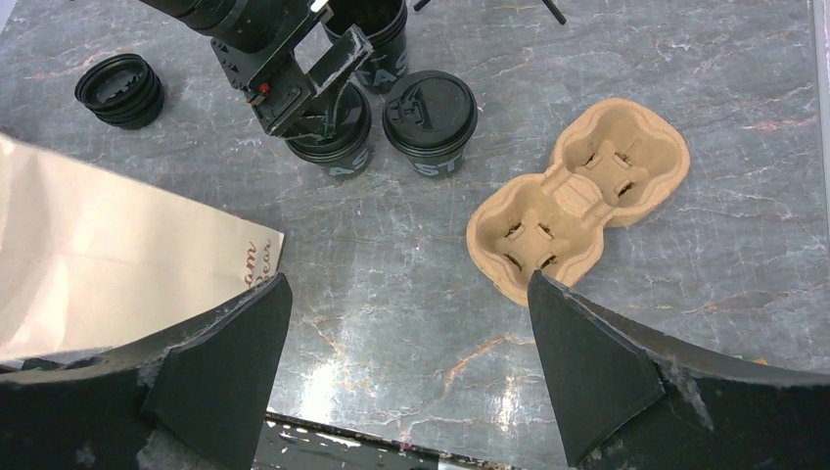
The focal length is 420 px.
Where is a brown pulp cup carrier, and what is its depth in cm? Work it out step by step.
Position in the image: (618, 168)
Edge pixels: (490, 278), (662, 121)
Size in the image = √((662 - 490)² + (278 - 121)²) = 233 px
Real size ≈ 21.6 cm
Depth = focal length × real size / size in the image = 420 × 21.6 / 233 = 38.9 cm
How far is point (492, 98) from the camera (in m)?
0.500
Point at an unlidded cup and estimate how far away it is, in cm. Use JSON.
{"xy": [379, 66], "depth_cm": 46.2}
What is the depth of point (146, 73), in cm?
52.7
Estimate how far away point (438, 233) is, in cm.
46.2
